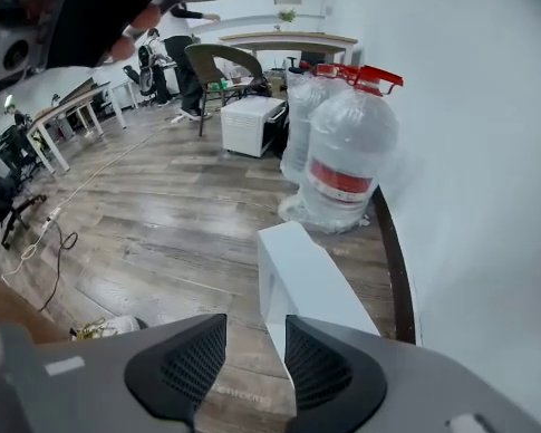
[request] When you look at this picture and think about how far things are from the camera, which would you say is nearer, the white box at (252, 124) or point (212, 100)?
[reply] The closer one is the white box at (252, 124).
[request] How far does point (171, 230) lie from the point of view of this shot?
[reply] I'd estimate 608 millimeters.
[request] Work out which of point (395, 205) and point (303, 164) is closer to the camera.
[reply] Looks like point (395, 205).
[request] what depth is point (134, 157) at
[reply] The depth is 1087 millimeters.
